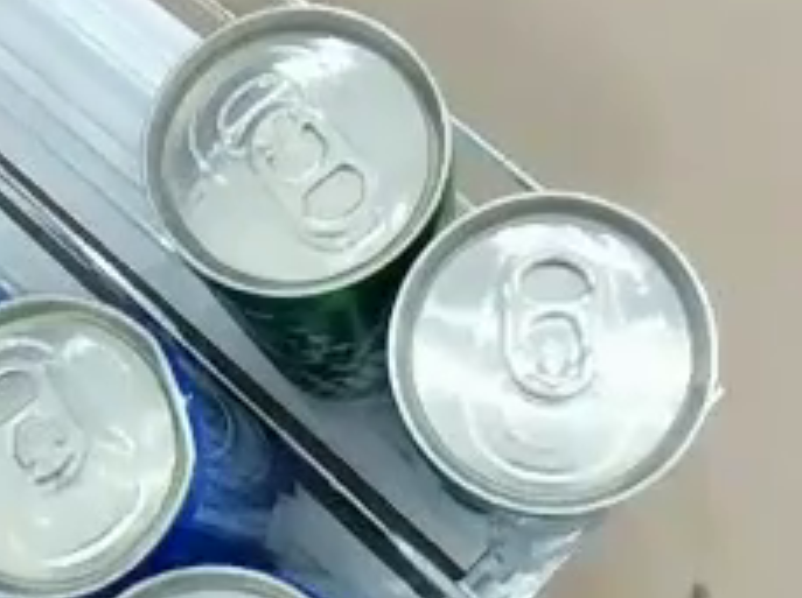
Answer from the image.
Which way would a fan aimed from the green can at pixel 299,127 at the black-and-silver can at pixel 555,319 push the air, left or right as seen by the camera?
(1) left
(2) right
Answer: 2
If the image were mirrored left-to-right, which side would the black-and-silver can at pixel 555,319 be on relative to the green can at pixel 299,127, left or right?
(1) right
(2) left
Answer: 2
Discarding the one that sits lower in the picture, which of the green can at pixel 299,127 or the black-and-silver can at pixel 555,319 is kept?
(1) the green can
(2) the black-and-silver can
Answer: 1
